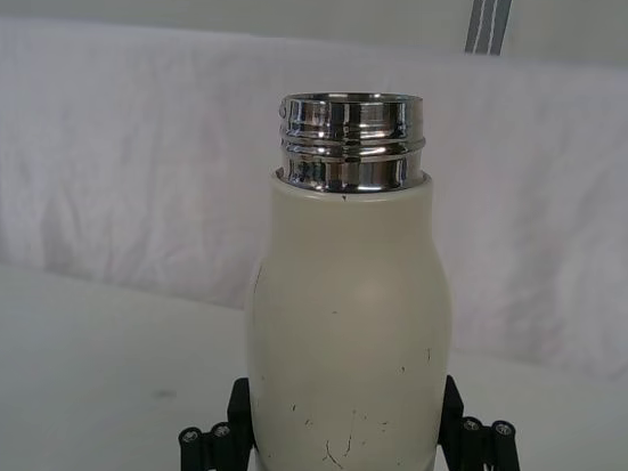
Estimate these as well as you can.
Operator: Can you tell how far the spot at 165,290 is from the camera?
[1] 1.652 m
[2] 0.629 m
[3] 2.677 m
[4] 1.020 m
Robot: [2]
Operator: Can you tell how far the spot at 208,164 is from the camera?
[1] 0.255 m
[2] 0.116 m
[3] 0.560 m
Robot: [3]
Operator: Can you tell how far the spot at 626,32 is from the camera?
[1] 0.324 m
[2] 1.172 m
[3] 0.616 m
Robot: [3]
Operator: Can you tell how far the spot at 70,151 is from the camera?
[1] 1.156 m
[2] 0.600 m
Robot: [2]
